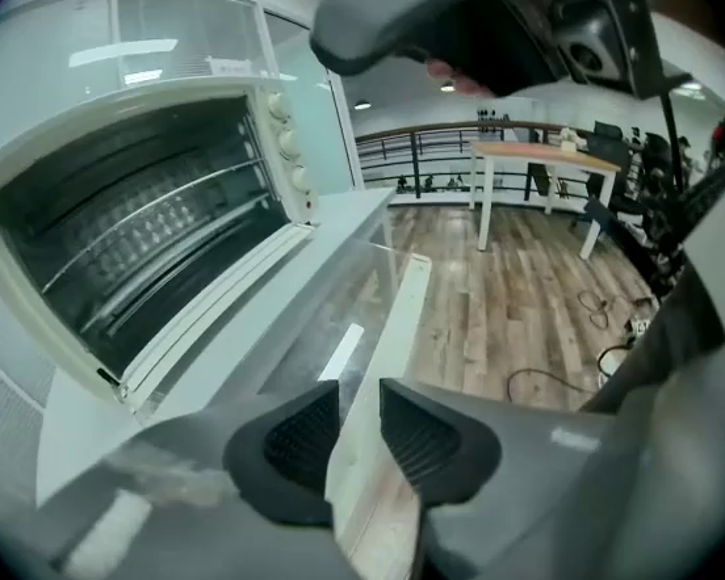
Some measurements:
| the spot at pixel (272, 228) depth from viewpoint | 0.300 m |
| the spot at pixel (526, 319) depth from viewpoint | 0.896 m |
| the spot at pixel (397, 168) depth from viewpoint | 2.800 m |
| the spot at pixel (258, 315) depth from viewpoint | 0.195 m |
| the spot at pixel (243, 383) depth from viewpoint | 0.160 m |
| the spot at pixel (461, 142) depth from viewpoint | 2.245 m |
